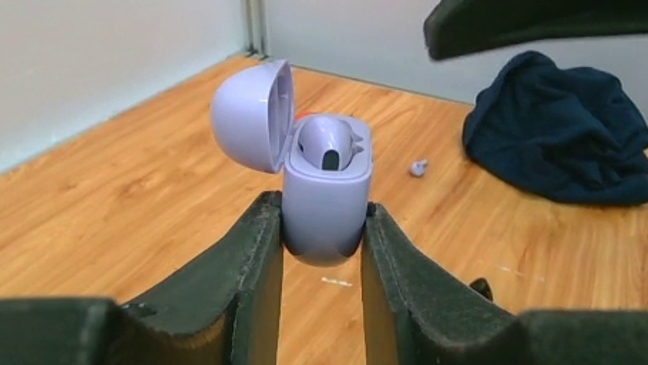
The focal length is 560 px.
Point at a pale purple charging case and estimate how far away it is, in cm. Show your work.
Location: (324, 203)
Edges: (249, 68), (359, 236)
Span in the image = sqrt((359 - 249)**2 + (236 - 68)**2) = 201 px
Physical span ~ 4.7 cm
Distance from the camera = focal length * physical span / span in the image = 560 * 4.7 / 201 = 13.1 cm
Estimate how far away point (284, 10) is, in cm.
96.0
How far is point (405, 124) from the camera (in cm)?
70.8
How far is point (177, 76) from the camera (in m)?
0.88
